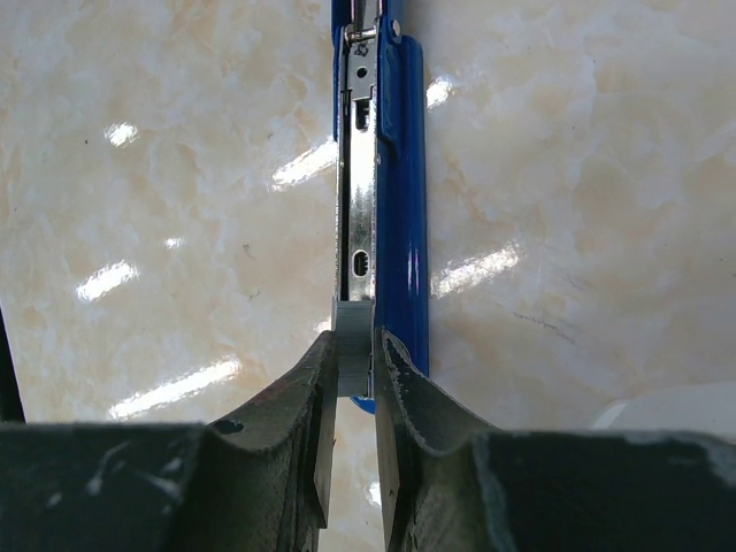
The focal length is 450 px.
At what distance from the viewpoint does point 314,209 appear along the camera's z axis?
0.203 m

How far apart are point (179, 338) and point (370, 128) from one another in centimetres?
14.8

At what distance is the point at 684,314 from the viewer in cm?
14.9

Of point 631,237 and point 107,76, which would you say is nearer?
point 631,237

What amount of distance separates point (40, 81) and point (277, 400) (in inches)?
12.03

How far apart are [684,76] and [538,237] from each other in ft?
0.230

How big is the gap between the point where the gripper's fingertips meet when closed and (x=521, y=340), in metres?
0.065

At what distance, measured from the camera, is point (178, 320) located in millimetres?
233

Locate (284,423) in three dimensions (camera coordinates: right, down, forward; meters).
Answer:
(-0.014, 0.024, 0.076)

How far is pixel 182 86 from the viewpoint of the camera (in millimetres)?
234

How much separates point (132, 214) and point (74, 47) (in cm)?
11.5

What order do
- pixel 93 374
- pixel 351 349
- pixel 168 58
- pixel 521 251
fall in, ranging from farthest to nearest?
pixel 93 374 → pixel 168 58 → pixel 521 251 → pixel 351 349

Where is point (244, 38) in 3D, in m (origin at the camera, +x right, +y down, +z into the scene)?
(-0.061, -0.118, 0.219)

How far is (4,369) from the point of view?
0.291 metres

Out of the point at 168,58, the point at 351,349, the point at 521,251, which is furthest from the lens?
the point at 168,58

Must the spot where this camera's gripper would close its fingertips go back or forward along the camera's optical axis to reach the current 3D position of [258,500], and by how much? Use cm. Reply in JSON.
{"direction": "back", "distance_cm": 10.3}

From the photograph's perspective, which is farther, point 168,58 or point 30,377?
point 30,377

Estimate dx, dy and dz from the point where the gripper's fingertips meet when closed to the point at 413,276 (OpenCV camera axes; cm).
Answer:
(2.1, -2.1, 2.5)

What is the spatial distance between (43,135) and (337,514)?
0.926 ft

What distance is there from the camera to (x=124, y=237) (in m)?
0.249

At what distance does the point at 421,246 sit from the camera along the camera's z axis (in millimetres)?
177

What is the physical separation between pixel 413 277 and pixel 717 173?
0.349 feet

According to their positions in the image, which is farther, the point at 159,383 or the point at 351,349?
the point at 159,383

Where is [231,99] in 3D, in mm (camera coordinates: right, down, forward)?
(-67, -89, 222)

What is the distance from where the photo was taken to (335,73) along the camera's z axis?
172mm

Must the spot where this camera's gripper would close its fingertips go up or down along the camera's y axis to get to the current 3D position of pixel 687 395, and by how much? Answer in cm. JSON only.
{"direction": "down", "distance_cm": 1.8}

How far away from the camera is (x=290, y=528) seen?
62mm
